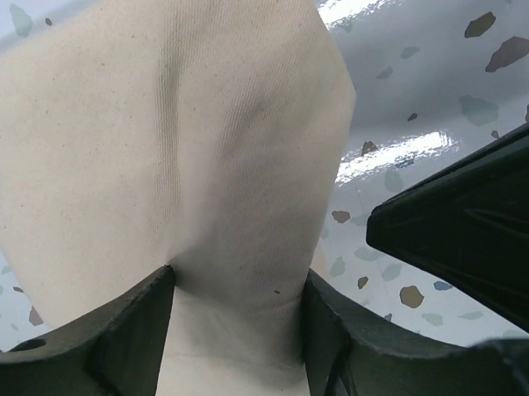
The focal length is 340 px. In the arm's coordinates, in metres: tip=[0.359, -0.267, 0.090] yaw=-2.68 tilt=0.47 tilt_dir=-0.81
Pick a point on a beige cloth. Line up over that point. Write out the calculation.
Beige cloth: at (153, 133)
Going straight down, the gripper lands at: (235, 269)
Error right in the picture ≈ -0.028 m
Error up in the picture ≈ 0.059 m
Picture right, in the arm's axes = (cos(yaw), sin(yaw)) = (cos(-2.68), sin(-2.68)) = (-0.895, -0.445)
Picture up, in the arm's axes = (-sin(yaw), cos(yaw)) = (0.445, -0.895)
Move = error right × picture right + error up × picture up = -0.028 × (-0.895, -0.445) + 0.059 × (0.445, -0.895) = (0.051, -0.040) m
Target = tip + move = (0.359, -0.267) + (0.051, -0.040) = (0.410, -0.307) m
Distance to move = √(0.051² + (-0.040)²) = 0.065 m
Lined up already (within 0.02 m)? 0.065 ≥ 0.02, so no
